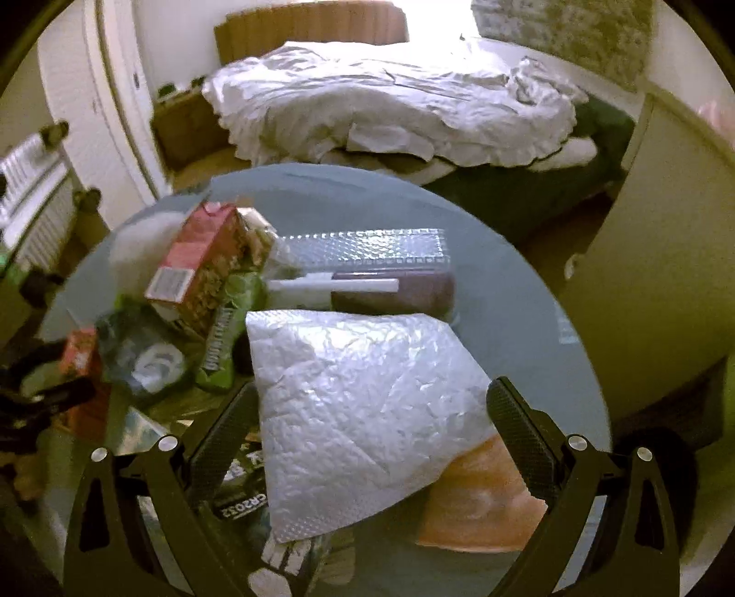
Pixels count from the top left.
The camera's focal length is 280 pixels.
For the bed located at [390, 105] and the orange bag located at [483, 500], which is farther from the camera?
the bed

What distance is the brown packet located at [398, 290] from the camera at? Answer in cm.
15.1 cm

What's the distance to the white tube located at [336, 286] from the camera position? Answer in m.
0.154 m

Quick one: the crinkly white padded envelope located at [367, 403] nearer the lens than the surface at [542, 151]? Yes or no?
yes

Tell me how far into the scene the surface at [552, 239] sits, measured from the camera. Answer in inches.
36.3 in

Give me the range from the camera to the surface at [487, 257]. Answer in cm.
19.4 cm

